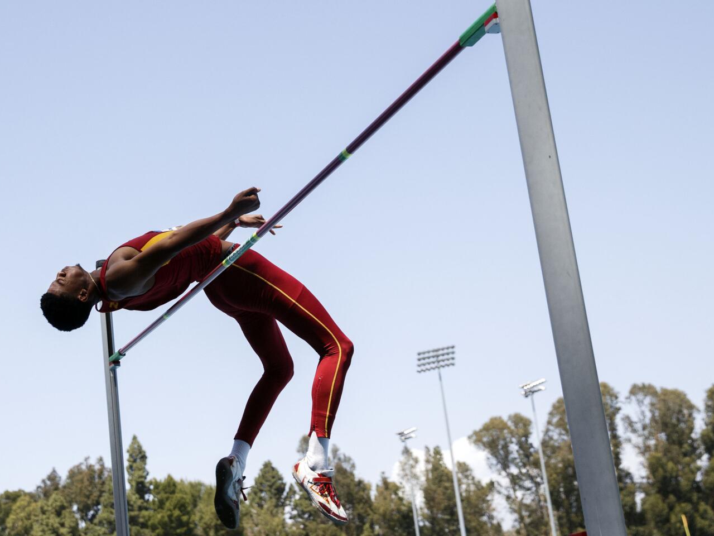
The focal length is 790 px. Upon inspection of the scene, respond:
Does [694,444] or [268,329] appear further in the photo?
[694,444]

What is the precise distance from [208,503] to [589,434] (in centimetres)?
3134

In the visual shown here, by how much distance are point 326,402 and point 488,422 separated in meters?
34.3

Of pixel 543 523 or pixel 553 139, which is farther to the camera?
pixel 543 523

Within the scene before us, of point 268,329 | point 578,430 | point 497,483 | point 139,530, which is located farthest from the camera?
point 497,483

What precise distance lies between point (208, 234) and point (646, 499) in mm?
32947

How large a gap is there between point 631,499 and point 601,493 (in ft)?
110

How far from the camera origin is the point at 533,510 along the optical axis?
1352 inches

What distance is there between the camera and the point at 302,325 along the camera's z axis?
329 centimetres

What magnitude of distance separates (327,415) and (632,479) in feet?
107

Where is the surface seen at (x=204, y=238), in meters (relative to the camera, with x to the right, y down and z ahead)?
(-0.55, -0.11, 2.85)

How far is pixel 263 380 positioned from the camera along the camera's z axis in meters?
3.69

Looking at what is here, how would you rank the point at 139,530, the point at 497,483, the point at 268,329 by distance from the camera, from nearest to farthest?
the point at 268,329, the point at 139,530, the point at 497,483

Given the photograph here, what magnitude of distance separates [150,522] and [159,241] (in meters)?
28.9

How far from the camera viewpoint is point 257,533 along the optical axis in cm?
2988

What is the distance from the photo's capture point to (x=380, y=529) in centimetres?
3223

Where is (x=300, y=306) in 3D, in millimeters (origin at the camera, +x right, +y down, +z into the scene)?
(-235, 161, 3279)

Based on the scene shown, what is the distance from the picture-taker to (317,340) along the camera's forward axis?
3289mm

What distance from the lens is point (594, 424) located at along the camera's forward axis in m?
1.54

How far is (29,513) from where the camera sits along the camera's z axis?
100ft

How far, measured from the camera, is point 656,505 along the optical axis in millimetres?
31723

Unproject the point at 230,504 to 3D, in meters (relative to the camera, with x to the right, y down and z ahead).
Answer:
(-0.56, 1.05, 3.51)

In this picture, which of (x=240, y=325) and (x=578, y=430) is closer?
(x=578, y=430)
